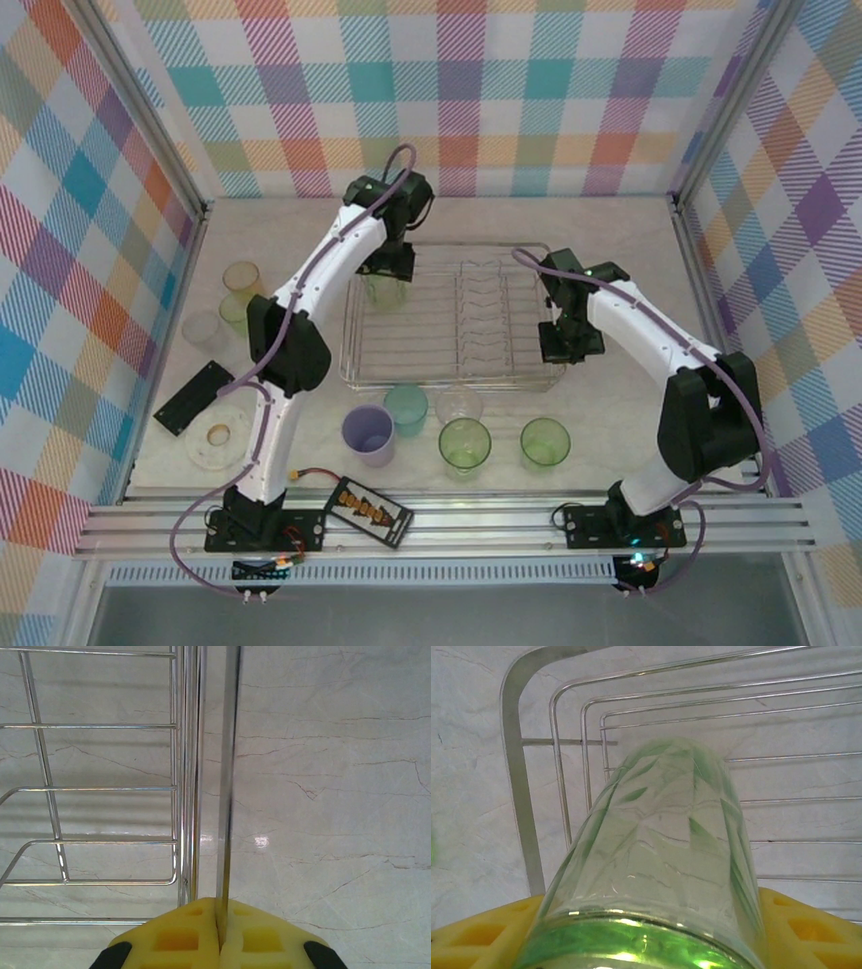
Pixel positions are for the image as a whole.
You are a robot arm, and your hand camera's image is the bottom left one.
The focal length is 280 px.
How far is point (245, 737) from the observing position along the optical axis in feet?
0.52

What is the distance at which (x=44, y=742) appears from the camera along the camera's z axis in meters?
0.15

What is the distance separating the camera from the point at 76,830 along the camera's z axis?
173 mm

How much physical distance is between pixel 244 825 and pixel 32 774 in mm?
130

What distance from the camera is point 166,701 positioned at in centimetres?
14.8

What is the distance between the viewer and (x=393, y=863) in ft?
0.64

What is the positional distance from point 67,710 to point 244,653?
0.323 feet

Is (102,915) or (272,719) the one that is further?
(102,915)

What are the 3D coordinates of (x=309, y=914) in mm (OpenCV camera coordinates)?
(71, 81, 209)

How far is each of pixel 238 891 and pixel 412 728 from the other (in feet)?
0.49

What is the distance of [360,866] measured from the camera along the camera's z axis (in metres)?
0.19

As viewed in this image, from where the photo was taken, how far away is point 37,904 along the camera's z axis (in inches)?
7.58

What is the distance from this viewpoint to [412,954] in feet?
0.76

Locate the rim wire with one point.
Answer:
(195, 780)

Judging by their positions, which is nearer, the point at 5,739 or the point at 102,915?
the point at 5,739

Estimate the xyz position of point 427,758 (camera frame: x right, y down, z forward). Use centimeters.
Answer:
(12.9, -3.0, 16.7)

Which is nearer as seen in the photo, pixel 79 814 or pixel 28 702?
pixel 28 702

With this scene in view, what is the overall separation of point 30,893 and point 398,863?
0.853 feet
